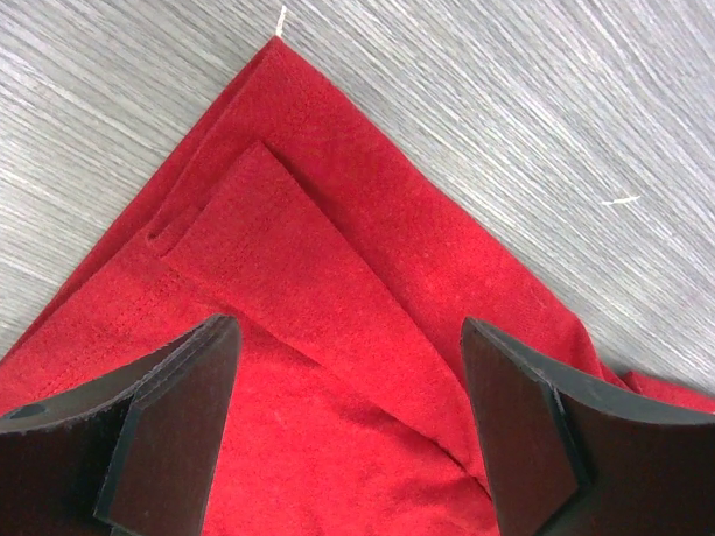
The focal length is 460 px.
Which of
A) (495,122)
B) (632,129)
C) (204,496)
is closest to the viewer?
(204,496)

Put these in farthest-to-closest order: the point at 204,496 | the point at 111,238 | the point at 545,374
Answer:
the point at 111,238 > the point at 204,496 > the point at 545,374

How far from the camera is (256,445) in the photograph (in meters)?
0.22

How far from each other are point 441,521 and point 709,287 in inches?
8.43

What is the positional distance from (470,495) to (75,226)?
24.4cm

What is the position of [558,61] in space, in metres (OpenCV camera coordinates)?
(0.090, -0.092, 0.204)

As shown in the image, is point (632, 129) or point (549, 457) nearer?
point (549, 457)

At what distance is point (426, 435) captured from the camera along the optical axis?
0.24 metres

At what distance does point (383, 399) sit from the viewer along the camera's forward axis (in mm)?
230

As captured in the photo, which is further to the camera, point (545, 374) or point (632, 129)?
point (632, 129)

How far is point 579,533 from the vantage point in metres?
0.08

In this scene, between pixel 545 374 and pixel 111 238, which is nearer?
pixel 545 374

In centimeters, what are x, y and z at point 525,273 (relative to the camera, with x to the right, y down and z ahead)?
(8.5, 0.3, 23.0)

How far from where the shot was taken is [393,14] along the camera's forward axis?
18.0 cm

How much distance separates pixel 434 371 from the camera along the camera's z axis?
0.761 ft

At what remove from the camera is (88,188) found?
17.0 cm

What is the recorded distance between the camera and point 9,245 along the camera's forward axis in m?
0.17

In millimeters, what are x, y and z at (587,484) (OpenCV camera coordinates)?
(36, 34, 70)

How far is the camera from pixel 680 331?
279mm

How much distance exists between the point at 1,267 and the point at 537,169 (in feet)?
0.75

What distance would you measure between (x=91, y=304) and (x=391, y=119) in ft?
0.46

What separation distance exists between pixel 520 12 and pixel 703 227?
0.17m

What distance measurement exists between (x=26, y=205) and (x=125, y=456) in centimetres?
13.4
